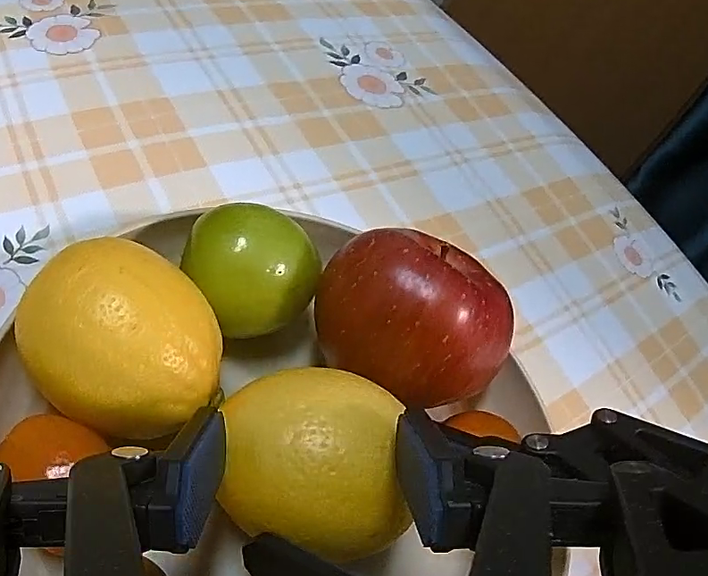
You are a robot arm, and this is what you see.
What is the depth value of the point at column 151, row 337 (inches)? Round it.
7

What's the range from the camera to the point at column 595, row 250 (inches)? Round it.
14

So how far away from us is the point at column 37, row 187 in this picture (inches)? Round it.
10

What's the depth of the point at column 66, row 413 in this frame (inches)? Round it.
7

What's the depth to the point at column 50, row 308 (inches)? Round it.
7

